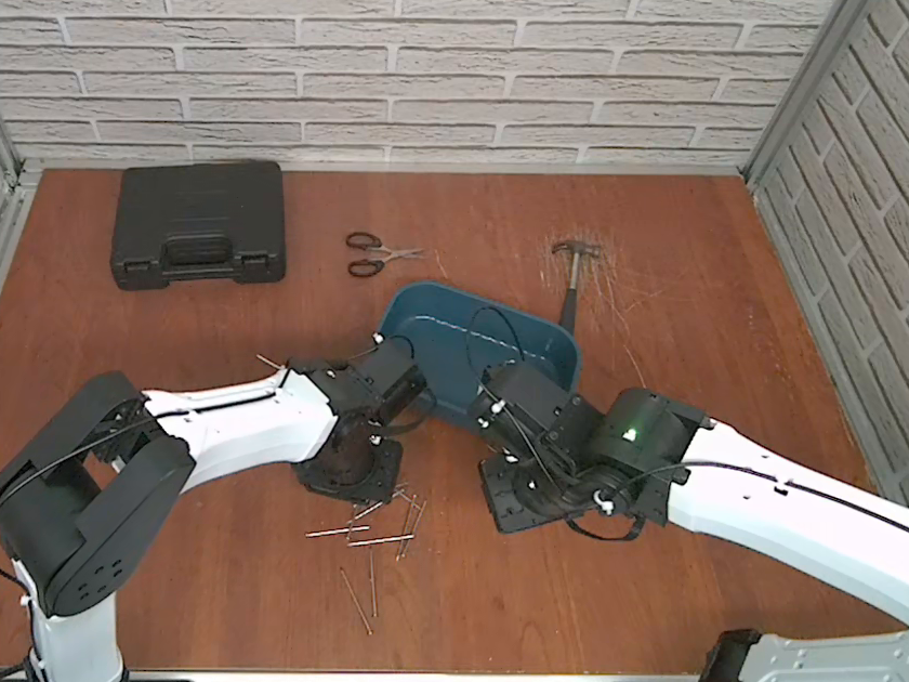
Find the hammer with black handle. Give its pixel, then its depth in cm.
(578, 251), 112.2 cm
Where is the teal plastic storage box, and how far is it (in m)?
(455, 339), 1.041 m
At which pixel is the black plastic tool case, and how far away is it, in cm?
(176, 221), 110.5 cm
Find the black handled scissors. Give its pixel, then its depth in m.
(363, 266), 1.111 m
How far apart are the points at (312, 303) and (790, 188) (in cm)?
75.6
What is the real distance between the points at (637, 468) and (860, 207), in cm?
72.1
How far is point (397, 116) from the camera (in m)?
1.197
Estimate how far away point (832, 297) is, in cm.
108.4
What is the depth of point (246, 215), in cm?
109.7
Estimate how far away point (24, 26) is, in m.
1.078
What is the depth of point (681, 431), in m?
0.538
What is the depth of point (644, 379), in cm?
100.4
